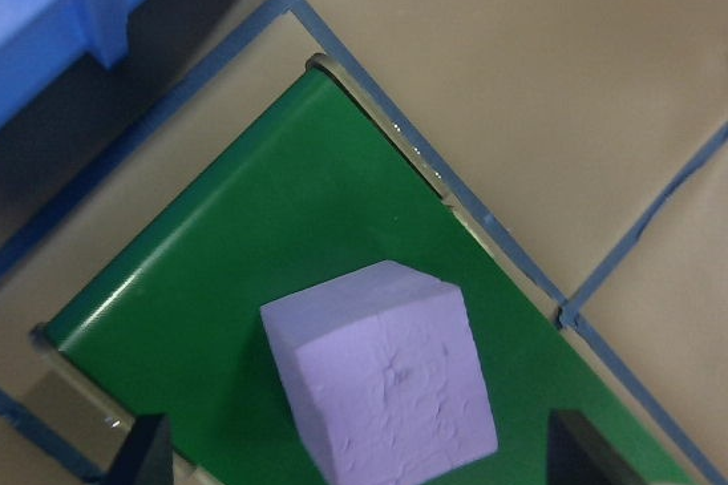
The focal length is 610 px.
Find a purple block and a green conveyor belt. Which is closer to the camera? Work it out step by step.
Purple block: pixel (375, 354), depth ≈ 20.0 cm
Green conveyor belt: pixel (310, 198), depth ≈ 25.0 cm
Comparison: 20.0 < 25.0
Answer: purple block
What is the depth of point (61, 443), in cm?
29.3
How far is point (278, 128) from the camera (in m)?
0.247
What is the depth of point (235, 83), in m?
0.310
